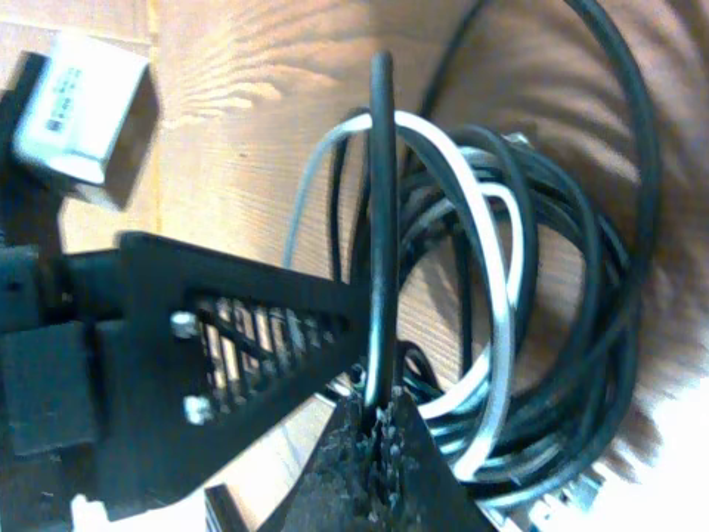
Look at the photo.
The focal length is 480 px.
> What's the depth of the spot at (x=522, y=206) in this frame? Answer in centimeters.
12.7 cm.
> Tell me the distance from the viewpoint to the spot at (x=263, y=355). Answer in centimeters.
13.4 cm.
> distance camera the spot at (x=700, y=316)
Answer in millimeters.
109 mm.
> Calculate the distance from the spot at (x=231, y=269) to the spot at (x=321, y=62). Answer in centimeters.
17.7 cm.
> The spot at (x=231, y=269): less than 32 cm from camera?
Yes.
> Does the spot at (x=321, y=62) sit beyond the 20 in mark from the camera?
No.
